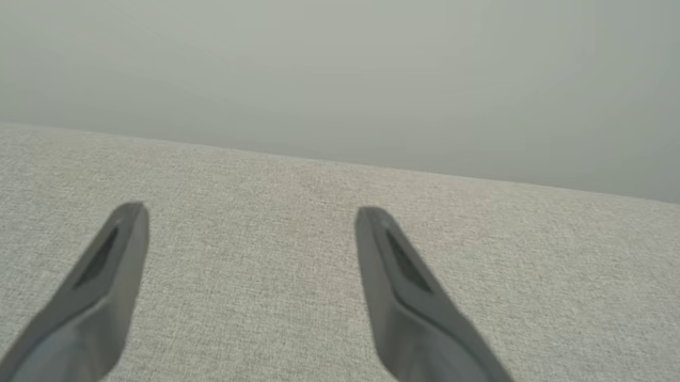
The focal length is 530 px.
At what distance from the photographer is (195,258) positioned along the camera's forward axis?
29.6cm

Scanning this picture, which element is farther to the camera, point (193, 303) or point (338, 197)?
point (338, 197)

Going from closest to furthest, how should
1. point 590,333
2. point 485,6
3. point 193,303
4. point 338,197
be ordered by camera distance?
point 193,303, point 590,333, point 338,197, point 485,6

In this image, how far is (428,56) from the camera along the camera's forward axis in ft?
1.874

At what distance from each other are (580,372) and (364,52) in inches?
15.07

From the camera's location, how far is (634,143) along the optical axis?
0.616 meters

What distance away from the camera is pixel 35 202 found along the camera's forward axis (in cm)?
30.6

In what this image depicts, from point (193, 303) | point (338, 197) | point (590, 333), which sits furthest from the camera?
point (338, 197)

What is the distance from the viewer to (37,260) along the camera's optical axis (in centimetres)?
26.4

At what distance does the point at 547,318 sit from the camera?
31.4 cm

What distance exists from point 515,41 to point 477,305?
0.341m

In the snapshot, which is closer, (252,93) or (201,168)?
(201,168)

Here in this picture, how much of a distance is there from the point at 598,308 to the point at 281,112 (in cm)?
38.9

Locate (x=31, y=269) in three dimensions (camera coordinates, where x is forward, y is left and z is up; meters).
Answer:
(0.258, 0.165, -0.043)

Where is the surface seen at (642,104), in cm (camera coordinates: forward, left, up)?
(59.2, -30.0, 8.9)

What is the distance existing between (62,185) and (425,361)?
0.318 meters

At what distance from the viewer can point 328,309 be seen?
0.284 m

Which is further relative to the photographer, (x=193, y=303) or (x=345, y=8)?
(x=345, y=8)

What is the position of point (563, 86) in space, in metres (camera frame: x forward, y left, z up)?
(0.585, -0.223, 0.107)

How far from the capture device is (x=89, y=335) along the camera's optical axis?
7.5 centimetres

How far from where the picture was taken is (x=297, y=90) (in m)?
0.599

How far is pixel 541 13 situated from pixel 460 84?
9.9cm

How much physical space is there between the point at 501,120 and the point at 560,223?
0.227 meters
